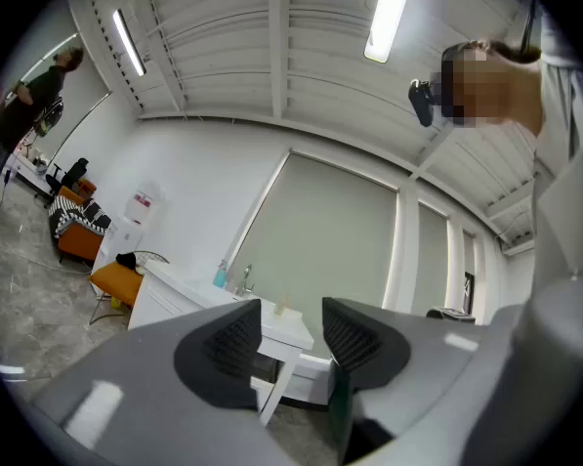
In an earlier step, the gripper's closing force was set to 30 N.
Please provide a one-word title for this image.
Workspace
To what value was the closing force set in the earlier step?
The closing force was set to 30 N.
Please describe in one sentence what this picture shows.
A tilted wide-angle view from a gripper shows a bright white room with a sink, covered windows, orange seating and people at the edges of the frame.
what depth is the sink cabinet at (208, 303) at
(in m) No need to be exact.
0.6 m
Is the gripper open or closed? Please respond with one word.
Open
